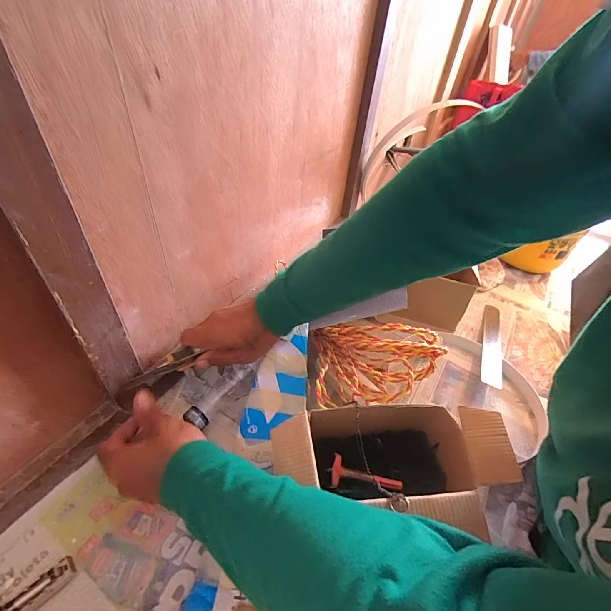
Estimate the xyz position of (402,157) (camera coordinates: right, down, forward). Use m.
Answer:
(0.267, -0.407, 0.905)

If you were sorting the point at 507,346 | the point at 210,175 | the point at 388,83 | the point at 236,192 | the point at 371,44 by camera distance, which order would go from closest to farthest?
the point at 210,175
the point at 236,192
the point at 371,44
the point at 507,346
the point at 388,83

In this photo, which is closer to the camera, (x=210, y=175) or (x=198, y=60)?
(x=198, y=60)

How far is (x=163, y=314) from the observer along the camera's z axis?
0.410 m

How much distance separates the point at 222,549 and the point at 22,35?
0.371 m

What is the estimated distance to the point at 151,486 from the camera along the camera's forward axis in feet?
1.034

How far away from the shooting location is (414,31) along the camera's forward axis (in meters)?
0.648

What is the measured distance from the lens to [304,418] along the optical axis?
0.339m

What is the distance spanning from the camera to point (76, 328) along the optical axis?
0.967ft

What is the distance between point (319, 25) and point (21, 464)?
0.587 m

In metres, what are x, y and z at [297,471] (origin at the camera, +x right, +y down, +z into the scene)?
(-0.007, 0.153, 0.305)

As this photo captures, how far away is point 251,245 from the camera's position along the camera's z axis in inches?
20.07

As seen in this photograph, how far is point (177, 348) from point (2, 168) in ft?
0.952

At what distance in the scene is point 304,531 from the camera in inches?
8.04

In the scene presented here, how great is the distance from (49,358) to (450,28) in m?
1.069

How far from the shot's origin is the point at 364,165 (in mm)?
687

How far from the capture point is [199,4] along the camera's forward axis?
28.6 cm

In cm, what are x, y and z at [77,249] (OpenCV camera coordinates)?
(-18.4, -4.5, 26.6)

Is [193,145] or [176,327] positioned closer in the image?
[193,145]

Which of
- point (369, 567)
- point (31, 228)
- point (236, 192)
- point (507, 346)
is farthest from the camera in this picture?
point (507, 346)

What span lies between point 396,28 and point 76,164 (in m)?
0.575

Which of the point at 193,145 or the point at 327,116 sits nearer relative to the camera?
the point at 193,145

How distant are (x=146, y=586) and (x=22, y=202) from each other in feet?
1.122
